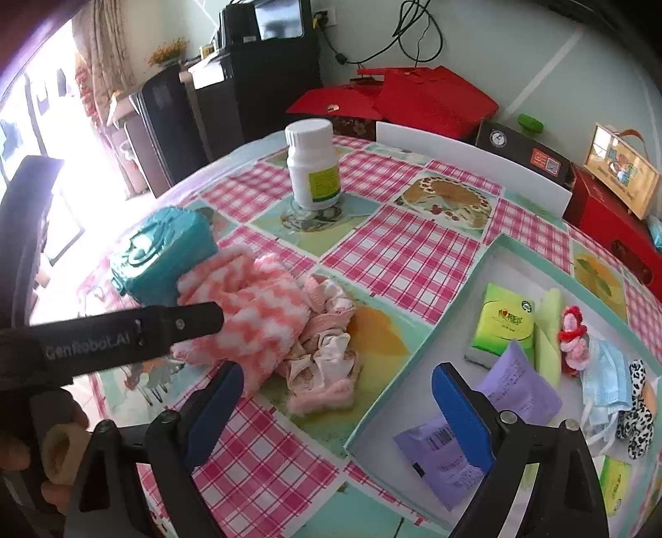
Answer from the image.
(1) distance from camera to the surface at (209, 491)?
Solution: about 11.2 centimeters
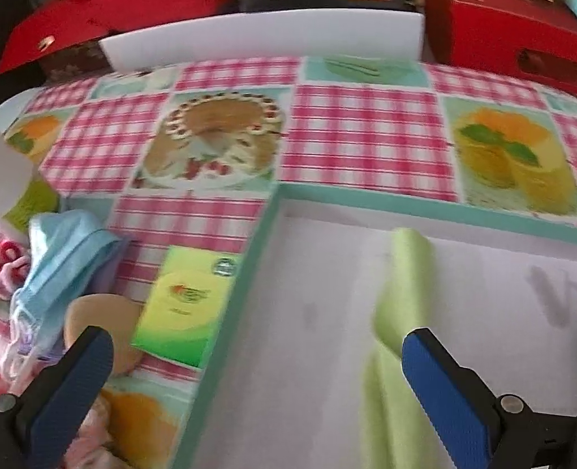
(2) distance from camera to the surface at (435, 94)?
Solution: about 25.9 centimeters
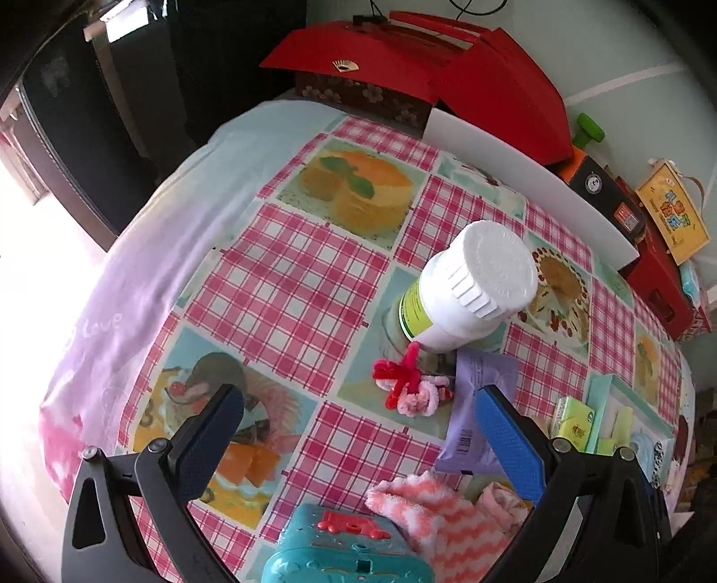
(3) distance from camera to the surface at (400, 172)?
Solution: about 25.5 centimeters
